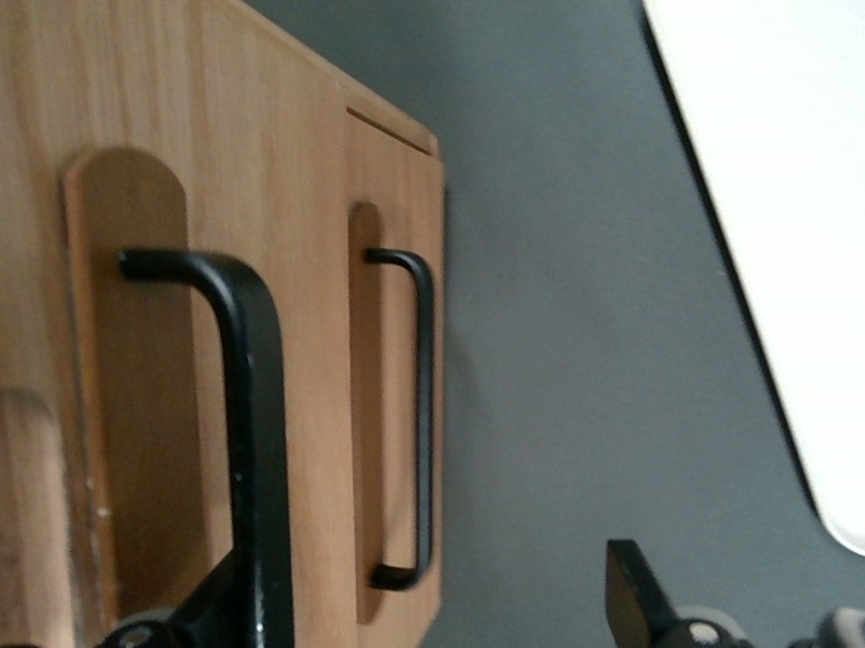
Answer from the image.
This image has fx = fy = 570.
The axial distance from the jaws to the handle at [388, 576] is 12.2 cm.
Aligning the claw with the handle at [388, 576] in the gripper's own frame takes 3.1 cm to the left and 7.5 cm down.
